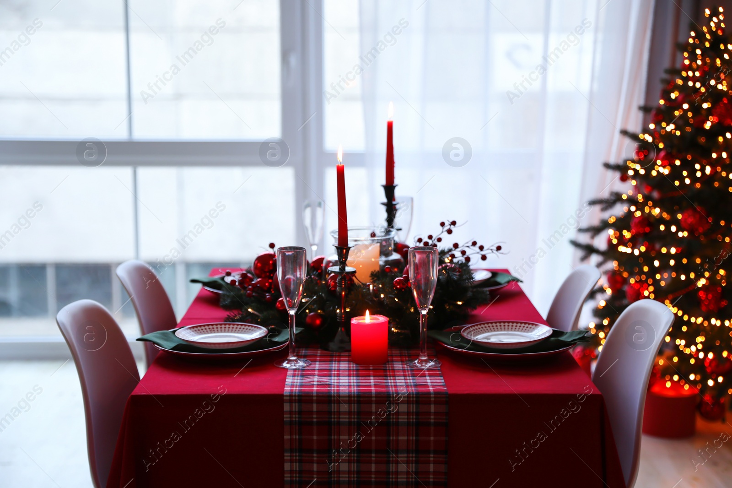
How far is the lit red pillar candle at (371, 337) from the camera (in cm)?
123.9
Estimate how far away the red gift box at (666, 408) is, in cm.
225.6
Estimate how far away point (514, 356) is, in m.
1.237
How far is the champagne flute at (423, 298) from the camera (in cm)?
120.7
